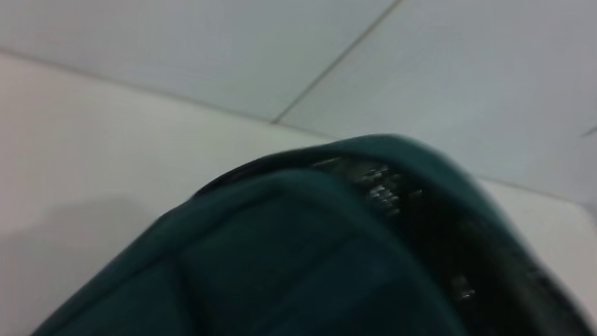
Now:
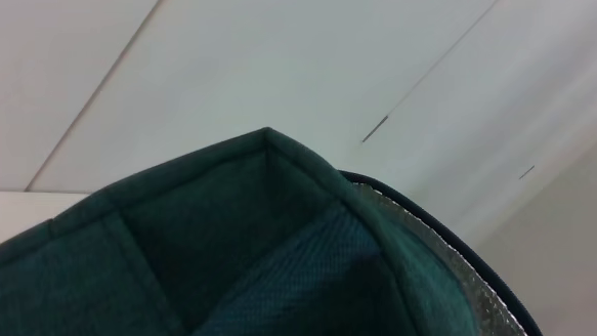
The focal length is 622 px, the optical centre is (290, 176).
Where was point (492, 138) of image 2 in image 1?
out of view
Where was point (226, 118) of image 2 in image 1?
[455, 87]
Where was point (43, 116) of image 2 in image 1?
[303, 60]
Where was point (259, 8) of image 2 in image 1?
out of view
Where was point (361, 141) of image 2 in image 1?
[584, 134]
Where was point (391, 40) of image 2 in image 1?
out of view
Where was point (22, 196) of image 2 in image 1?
[267, 127]
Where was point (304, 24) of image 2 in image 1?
[558, 4]
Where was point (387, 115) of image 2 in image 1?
out of view
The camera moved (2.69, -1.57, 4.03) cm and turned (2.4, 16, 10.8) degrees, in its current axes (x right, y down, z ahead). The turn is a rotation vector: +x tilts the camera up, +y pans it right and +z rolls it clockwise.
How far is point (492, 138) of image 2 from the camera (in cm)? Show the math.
In image 1: out of view, so can't triangulate
Estimated depth ≈ 97.0 cm
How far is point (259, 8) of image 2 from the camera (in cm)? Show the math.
In image 1: out of view, so can't triangulate
Estimated depth ≈ 42.8 cm
